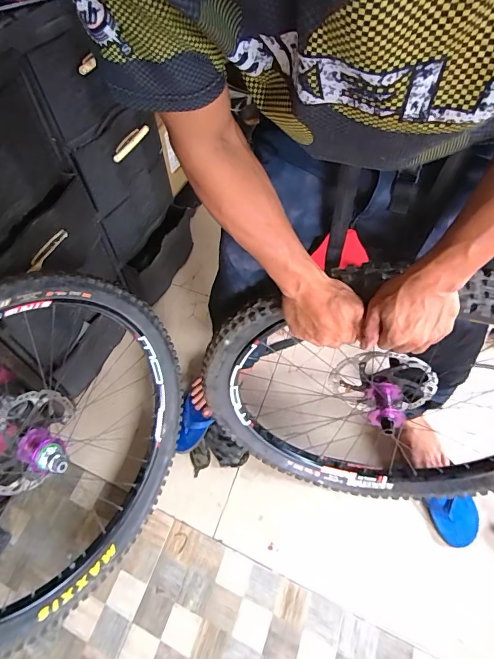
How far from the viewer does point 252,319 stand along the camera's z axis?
2.057ft

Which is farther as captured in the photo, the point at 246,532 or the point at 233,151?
the point at 246,532

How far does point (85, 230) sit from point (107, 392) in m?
0.36

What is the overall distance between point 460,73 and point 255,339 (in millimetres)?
521

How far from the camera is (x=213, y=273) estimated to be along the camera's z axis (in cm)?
138.9

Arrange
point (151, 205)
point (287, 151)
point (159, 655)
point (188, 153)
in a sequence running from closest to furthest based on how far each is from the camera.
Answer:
point (188, 153) < point (287, 151) < point (159, 655) < point (151, 205)

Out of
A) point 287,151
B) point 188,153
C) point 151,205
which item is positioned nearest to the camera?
point 188,153

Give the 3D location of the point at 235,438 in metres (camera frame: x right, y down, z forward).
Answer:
(-0.033, 0.230, 0.941)

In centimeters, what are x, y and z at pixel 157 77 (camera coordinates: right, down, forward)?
(-7.3, -20.5, 28.3)

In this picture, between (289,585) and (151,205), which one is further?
(151,205)

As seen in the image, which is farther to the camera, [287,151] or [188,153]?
[287,151]

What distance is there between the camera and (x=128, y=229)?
1.05m

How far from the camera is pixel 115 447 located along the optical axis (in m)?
1.06

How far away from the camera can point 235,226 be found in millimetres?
450

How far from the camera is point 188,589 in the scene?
37.57 inches

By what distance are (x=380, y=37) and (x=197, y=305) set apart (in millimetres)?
1155

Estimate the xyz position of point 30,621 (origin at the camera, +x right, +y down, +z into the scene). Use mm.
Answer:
(-411, 529, 807)

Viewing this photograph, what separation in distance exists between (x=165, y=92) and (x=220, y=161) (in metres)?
0.10

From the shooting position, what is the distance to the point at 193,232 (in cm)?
137.2

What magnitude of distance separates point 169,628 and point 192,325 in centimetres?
72.2

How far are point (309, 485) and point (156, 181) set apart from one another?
89.6 centimetres

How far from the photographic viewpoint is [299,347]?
1.22m

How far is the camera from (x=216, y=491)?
1048 millimetres
